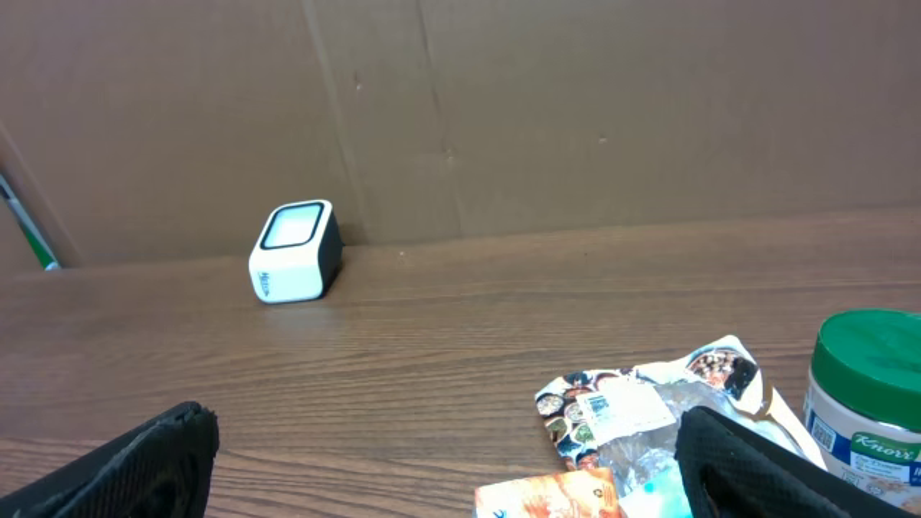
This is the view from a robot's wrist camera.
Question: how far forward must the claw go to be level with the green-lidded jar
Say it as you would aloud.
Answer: ten centimetres

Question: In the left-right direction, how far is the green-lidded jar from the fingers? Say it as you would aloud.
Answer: nineteen centimetres to the right

